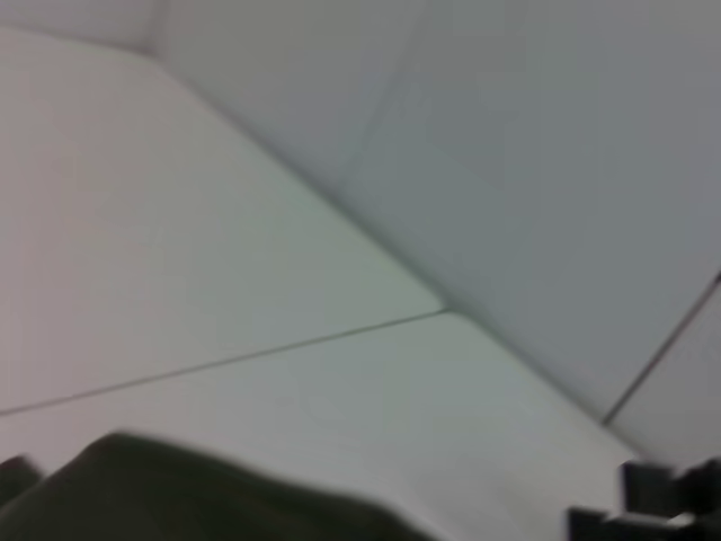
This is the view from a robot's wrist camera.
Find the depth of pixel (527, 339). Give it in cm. About 67.4 cm
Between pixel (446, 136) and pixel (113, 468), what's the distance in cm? About 49.6 cm
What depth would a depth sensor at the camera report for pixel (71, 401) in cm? About 36.7 cm
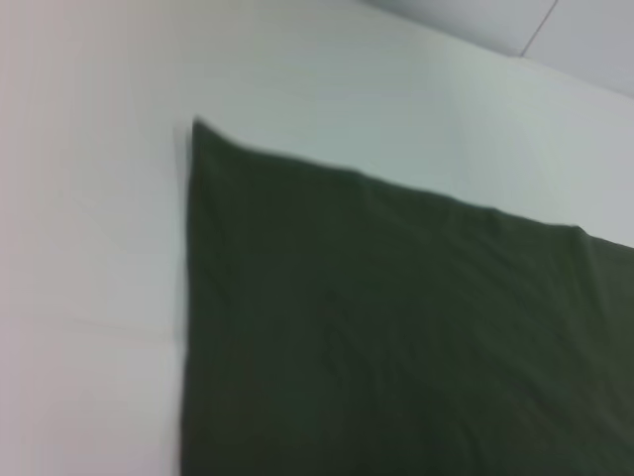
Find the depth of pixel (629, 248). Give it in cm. About 56.9 cm
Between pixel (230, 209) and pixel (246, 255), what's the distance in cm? About 4.1 cm
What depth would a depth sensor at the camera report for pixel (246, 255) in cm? About 38.1 cm
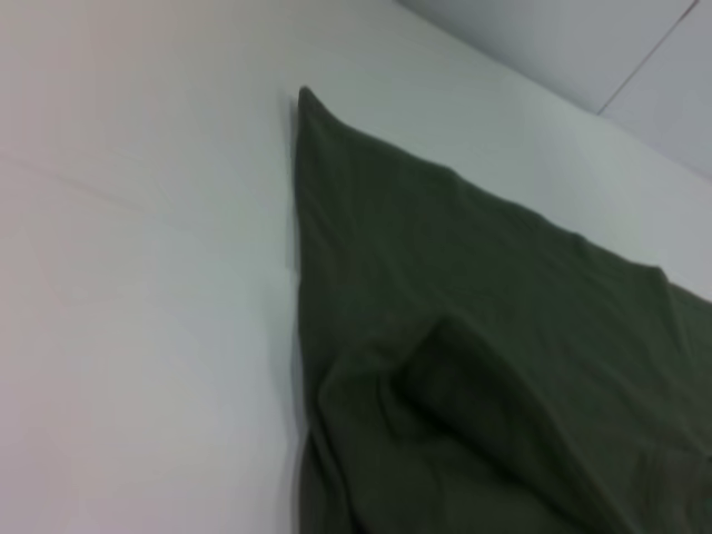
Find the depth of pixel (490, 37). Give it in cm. About 85.2 cm
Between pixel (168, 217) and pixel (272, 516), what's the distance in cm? About 15.2 cm
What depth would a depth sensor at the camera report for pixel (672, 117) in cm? About 95.7 cm
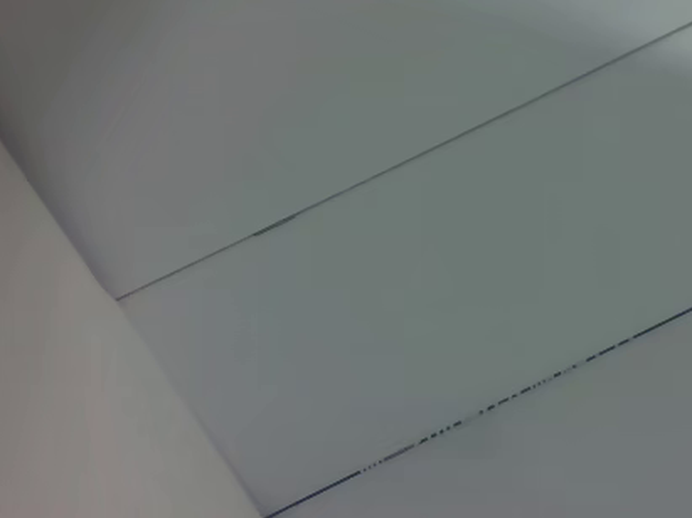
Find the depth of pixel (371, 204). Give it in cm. About 106.0 cm
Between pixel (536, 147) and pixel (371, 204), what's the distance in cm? About 18.7 cm
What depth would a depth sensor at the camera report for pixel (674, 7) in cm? About 103.5 cm
